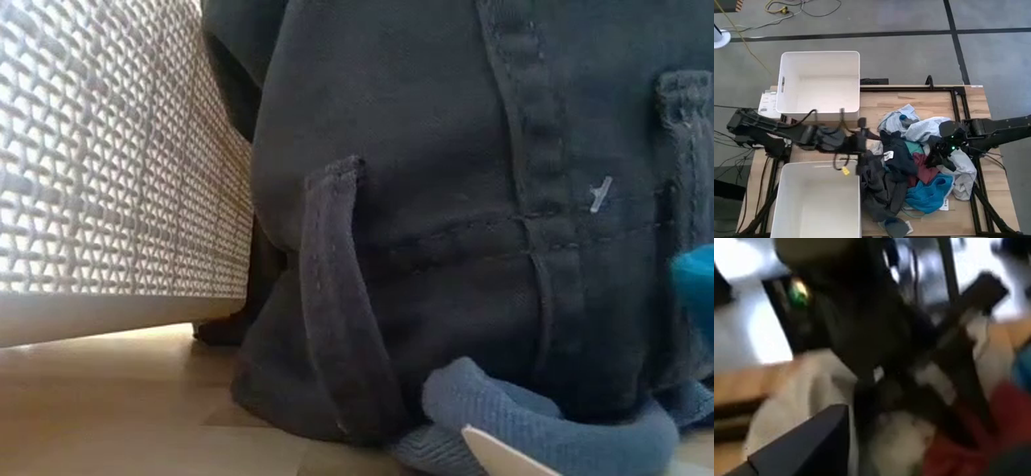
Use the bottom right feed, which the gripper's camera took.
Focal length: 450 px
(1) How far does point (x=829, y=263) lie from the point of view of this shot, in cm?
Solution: Approx. 30.6 cm
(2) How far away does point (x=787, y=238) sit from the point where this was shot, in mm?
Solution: Approx. 301 mm
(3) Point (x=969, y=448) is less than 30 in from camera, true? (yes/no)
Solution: Yes
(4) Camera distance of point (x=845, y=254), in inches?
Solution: Approx. 11.8 in
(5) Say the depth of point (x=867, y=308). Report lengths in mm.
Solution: Approx. 328 mm
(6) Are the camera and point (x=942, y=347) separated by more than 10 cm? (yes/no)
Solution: Yes
